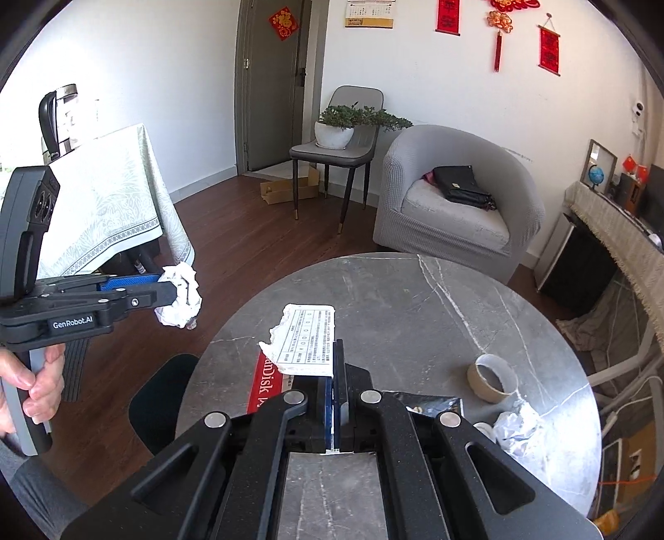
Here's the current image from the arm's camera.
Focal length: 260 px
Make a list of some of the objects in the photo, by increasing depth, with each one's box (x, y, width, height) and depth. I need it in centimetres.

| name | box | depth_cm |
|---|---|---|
| red SanDisk package | [247, 351, 46, 62] | 12.9 |
| black plastic packet | [382, 391, 82, 27] | 17.5 |
| beige tape roll | [467, 354, 51, 49] | 20.1 |
| gray chair | [373, 125, 171, 158] | 97.9 |
| black bag | [433, 166, 63, 44] | 105.0 |
| potted green plant | [315, 103, 98, 47] | 117.7 |
| gray chair | [290, 86, 93, 147] | 127.0 |
| cardboard box | [260, 167, 60, 37] | 166.0 |

